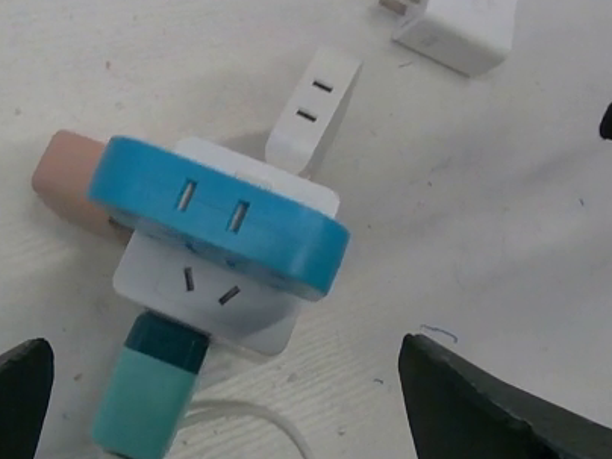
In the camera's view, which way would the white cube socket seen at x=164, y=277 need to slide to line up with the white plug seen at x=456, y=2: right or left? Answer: right
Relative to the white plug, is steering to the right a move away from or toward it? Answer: toward
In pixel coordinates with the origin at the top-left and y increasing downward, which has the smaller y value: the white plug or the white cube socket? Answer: the white plug
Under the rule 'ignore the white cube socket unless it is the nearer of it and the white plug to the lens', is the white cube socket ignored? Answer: no
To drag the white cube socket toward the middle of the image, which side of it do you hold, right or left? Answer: right
